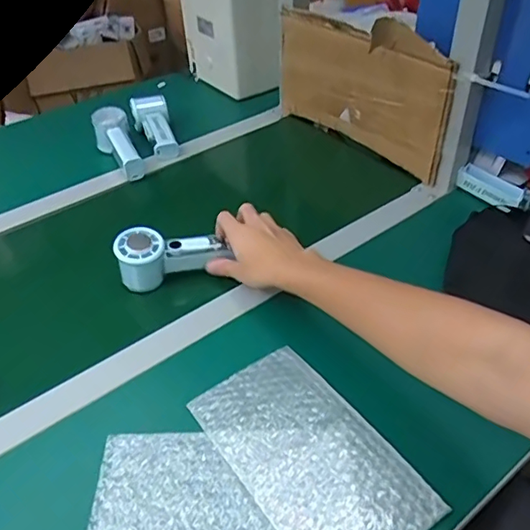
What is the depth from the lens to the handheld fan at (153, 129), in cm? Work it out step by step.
Edge pixels: (145, 96), (163, 159)
True size across the view ~ 11.2 cm
Size in the image = sqrt((163 - 145)**2 + (159 - 96)**2) = 66 px
Focal length ~ 530 px
Distance = focal length * true size / size in the image = 530 * 11.2 / 66 = 89.9 cm
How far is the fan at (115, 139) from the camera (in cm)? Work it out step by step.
Edge pixels: (102, 107), (130, 181)
True size across the view ~ 13.0 cm
Size in the image = sqrt((130 - 102)**2 + (181 - 107)**2) = 79 px
Distance = focal length * true size / size in the image = 530 * 13.0 / 79 = 87.2 cm
